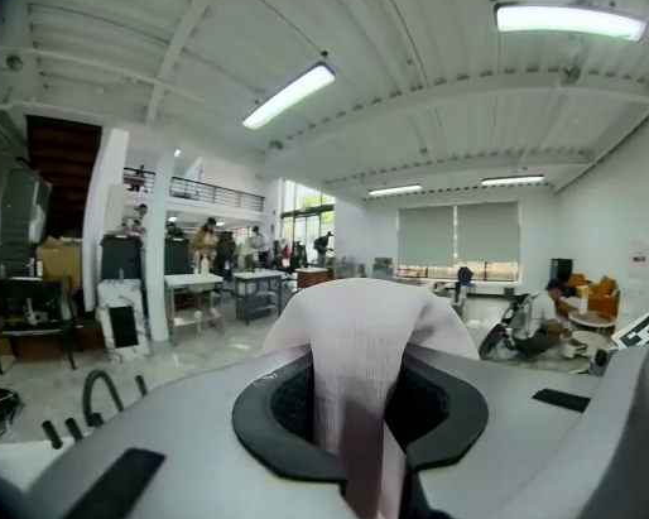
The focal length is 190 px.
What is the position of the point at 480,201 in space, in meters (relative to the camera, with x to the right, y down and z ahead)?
(4.175, -1.550, 3.977)

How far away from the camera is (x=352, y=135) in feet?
8.294

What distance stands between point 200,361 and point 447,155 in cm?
469.6

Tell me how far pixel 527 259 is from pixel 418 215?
3.289m

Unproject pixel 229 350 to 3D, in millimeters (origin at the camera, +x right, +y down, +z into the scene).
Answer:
(-1162, 1091, 2132)

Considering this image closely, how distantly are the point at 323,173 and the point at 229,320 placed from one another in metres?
3.506

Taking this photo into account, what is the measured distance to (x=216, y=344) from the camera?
224.2cm

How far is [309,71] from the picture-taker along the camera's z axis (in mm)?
1135

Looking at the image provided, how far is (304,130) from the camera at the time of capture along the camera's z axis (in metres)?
2.467

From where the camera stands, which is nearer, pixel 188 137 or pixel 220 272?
pixel 188 137

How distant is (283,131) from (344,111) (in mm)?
1006

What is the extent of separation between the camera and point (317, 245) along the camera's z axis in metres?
5.439

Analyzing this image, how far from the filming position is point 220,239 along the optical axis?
3216 millimetres

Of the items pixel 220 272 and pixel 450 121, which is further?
pixel 220 272

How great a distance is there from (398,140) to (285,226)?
414.6cm

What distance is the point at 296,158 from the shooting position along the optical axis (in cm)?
337.2

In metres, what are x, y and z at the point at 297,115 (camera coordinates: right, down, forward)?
(-0.412, -1.868, 2.127)

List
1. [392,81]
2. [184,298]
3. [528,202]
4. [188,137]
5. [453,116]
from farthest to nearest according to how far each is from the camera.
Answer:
[528,202], [184,298], [188,137], [453,116], [392,81]

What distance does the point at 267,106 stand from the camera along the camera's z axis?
5.110ft

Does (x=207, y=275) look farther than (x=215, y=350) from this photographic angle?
Yes

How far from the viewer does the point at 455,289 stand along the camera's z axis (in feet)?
4.733

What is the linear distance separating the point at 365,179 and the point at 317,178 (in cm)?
114.5

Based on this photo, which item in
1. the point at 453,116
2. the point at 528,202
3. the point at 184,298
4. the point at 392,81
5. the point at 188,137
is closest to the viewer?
the point at 392,81
